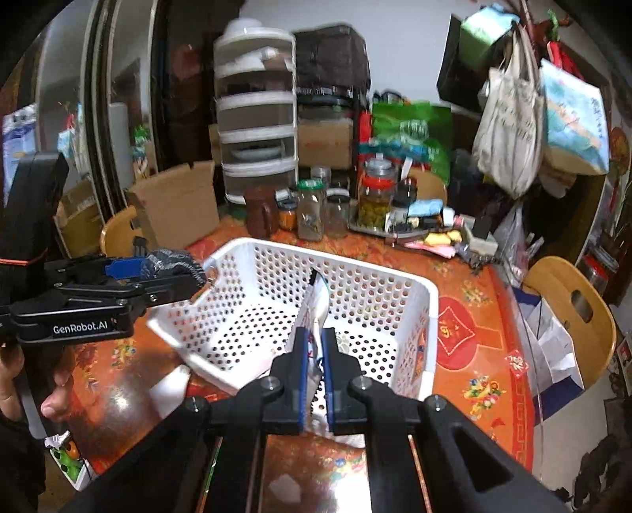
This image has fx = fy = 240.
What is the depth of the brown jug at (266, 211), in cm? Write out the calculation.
True span ~ 8.5 cm
Edge pixels: (246, 213), (278, 211)
Apparent span = sqrt((278 - 246)**2 + (213 - 211)**2) = 32 px
Depth = focal length * true span / apparent span = 240 * 8.5 / 32 = 63.8 cm
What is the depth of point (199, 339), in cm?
32.3
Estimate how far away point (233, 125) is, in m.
0.560
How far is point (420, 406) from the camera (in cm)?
6.7
